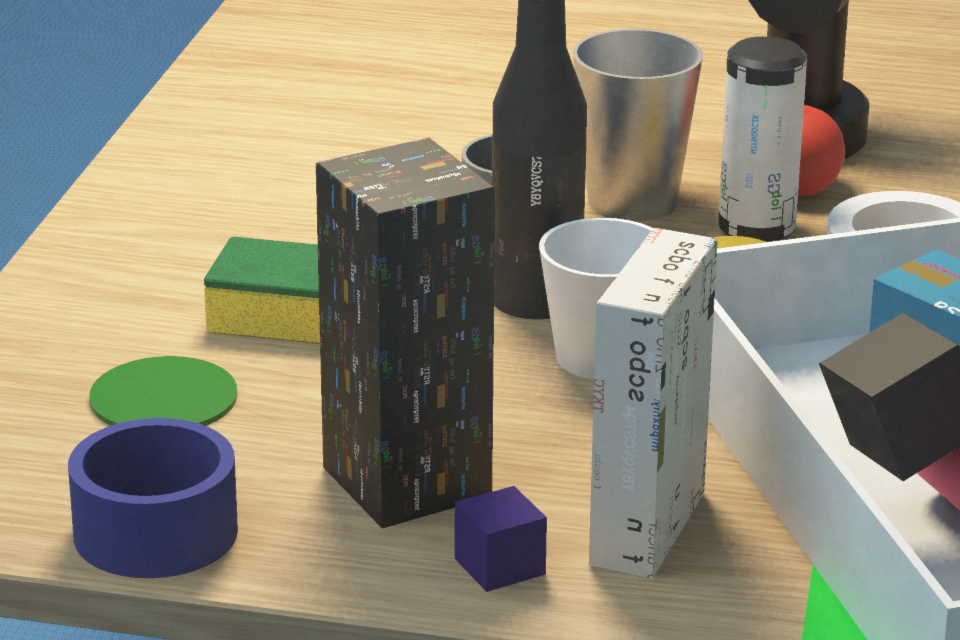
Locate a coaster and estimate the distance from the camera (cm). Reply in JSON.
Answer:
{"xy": [164, 391], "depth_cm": 165.6}

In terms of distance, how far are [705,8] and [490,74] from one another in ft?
0.74

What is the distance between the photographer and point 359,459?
1.53 metres

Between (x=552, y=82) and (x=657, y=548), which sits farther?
(x=552, y=82)

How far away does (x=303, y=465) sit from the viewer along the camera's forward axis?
158.8 centimetres

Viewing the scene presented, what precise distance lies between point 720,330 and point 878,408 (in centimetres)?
17.4

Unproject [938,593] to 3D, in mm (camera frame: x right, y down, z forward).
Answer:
(226, 135, 1338)

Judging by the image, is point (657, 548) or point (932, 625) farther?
point (657, 548)

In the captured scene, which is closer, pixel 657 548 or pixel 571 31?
pixel 657 548

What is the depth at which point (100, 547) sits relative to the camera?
1482 millimetres

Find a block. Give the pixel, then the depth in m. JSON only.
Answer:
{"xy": [898, 395], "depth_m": 1.444}

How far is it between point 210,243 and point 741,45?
0.38 metres

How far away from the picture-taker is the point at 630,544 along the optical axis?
147.8 cm

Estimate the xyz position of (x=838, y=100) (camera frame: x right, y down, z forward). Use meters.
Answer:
(0.261, -0.160, 1.971)

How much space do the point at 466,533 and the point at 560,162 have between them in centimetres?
31.5

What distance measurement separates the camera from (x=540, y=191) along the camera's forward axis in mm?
1707

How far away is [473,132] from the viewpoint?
2.01m

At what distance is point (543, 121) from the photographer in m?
1.69

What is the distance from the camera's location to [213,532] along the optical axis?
1488mm
